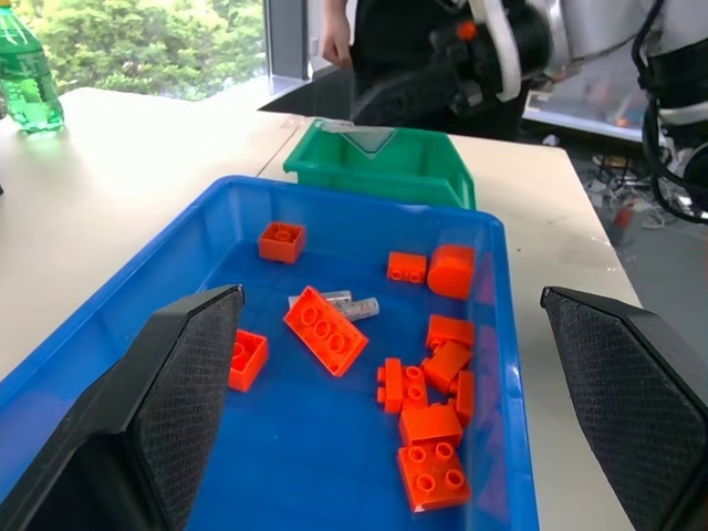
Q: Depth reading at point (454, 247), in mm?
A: around 345 mm
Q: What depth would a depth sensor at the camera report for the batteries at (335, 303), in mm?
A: around 304 mm
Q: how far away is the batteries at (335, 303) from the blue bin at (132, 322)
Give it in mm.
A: around 128 mm
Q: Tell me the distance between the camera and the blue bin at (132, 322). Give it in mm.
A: around 256 mm
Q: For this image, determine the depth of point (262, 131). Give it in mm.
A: around 620 mm
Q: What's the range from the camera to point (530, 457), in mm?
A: around 179 mm
